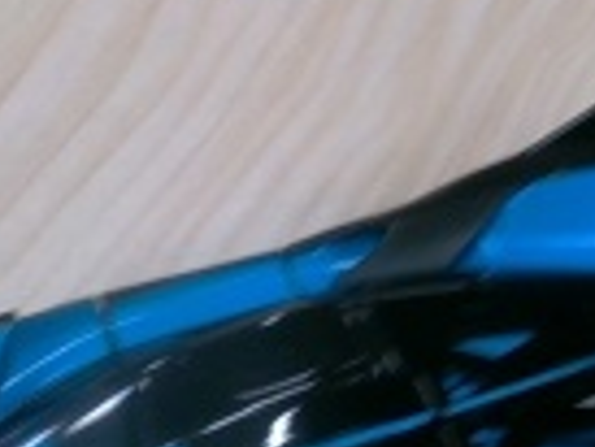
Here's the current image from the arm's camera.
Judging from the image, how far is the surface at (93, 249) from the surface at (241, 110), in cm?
It's about 3.6 cm.

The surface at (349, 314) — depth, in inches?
The depth is 4.2 in.

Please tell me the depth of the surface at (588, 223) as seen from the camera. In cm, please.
Estimated at 12.4 cm.

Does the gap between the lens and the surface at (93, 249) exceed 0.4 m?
No

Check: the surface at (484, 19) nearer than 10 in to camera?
Yes

